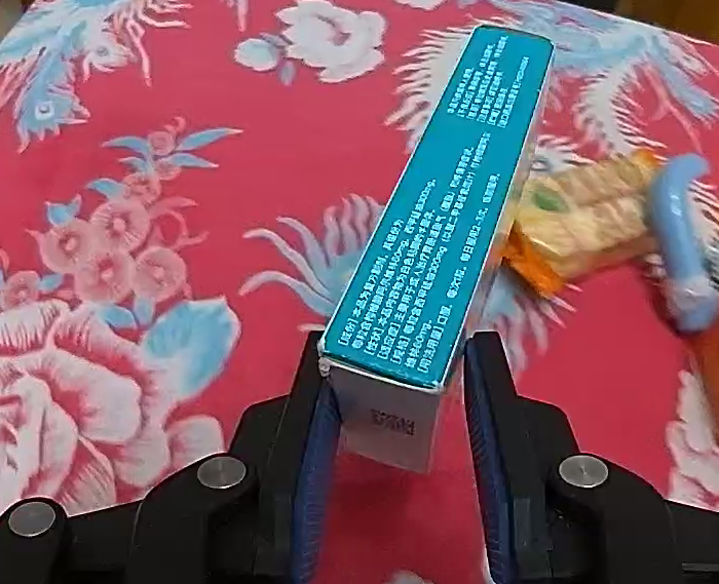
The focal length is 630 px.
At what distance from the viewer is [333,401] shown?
10.7 centimetres

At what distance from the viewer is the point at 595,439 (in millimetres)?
203

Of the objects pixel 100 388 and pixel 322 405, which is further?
pixel 100 388

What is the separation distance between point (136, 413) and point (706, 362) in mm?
200

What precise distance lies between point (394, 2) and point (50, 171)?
0.218 m

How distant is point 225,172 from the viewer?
247 mm

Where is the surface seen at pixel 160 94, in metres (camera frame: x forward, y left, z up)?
(0.268, 0.091, 0.086)

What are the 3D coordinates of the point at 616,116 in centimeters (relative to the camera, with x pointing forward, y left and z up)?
(30.9, -13.7, 9.1)

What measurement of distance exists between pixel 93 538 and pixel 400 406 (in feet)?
0.169

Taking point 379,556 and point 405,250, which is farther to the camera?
point 379,556

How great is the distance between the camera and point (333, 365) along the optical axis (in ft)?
0.323

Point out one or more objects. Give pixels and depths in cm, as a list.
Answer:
- long teal box (440,213): 10.7 cm

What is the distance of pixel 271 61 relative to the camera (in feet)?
0.958

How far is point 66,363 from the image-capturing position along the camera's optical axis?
7.54 inches

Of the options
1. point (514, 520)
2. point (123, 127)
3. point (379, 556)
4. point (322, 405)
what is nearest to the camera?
point (514, 520)

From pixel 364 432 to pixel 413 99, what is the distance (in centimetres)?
21.0

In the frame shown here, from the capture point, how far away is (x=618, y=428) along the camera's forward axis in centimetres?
20.7

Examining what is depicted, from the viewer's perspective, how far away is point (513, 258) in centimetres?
22.8
